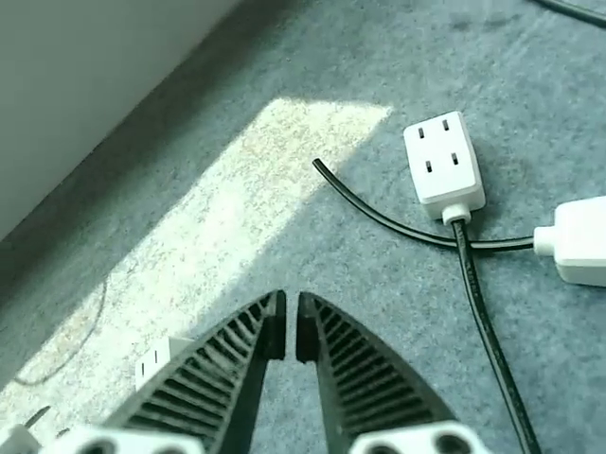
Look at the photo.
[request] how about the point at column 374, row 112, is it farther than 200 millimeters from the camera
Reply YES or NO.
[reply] YES
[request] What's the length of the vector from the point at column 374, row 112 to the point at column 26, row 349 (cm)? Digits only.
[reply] 28
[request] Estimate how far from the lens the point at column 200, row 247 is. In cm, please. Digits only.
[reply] 27
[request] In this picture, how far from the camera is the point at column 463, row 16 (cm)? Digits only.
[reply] 28
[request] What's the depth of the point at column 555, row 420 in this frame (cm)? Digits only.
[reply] 15
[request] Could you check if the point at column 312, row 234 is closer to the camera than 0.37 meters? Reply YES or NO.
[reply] YES
